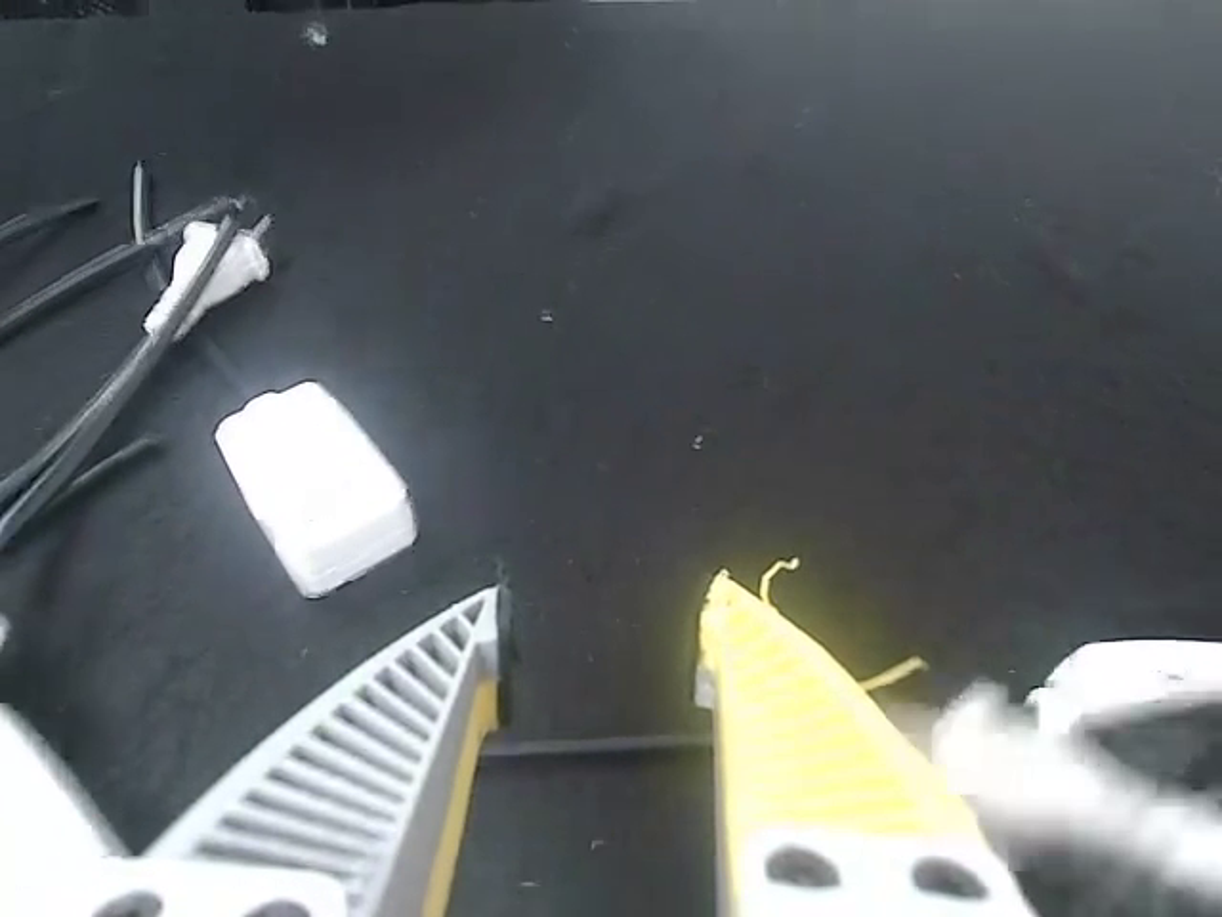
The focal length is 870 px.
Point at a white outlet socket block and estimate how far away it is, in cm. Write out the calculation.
Pixel: (316, 488)
Endpoints: (254, 519), (375, 446)
Span in pixels = sqrt((375 - 254)^2 + (519 - 446)^2) = 141 px
Real span: about 3.2 cm
Distance = focal length * real span / span in pixels = 870 * 3.2 / 141 = 19.7 cm
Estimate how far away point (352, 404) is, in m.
0.245
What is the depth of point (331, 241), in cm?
28.7
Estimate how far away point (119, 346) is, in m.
0.252
